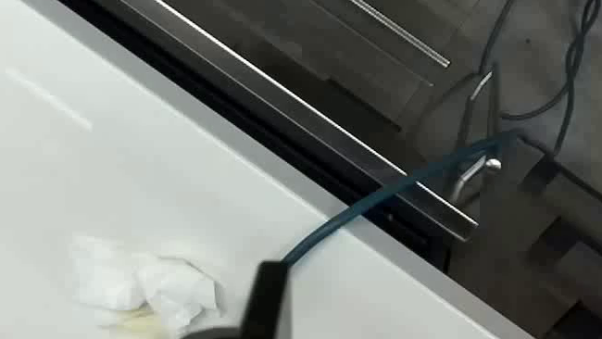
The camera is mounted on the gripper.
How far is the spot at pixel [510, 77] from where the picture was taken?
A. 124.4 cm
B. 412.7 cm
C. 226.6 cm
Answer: A.
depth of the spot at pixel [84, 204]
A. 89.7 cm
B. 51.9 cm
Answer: B.
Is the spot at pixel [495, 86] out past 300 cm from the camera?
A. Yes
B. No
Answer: B.
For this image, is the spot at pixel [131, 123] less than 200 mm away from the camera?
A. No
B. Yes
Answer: A.
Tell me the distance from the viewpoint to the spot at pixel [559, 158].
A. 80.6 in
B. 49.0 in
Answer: B.
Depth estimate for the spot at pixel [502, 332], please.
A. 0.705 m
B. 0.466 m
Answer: B.
